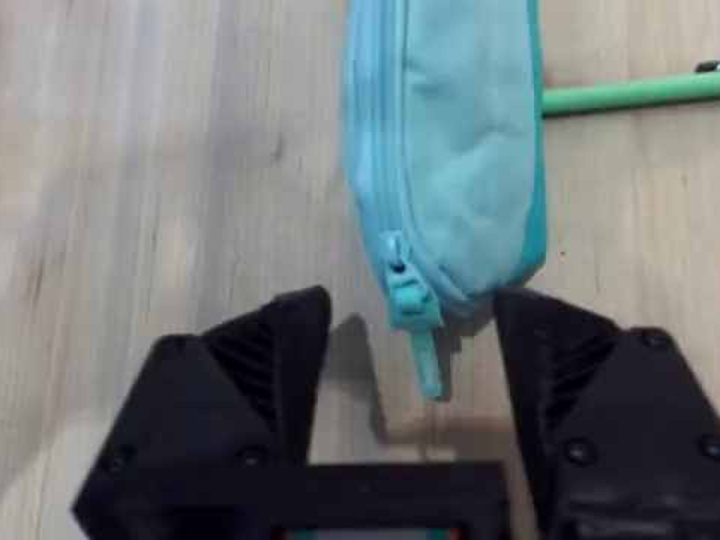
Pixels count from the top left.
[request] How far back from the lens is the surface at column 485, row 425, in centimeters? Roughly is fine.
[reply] 23
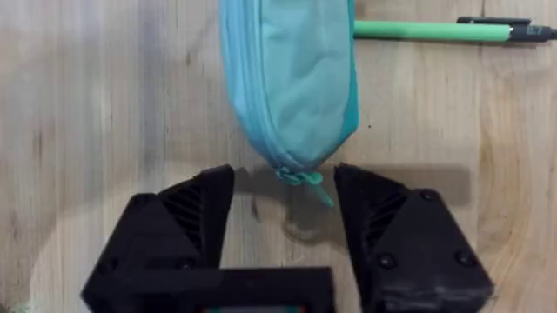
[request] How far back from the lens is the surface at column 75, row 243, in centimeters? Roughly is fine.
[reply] 26
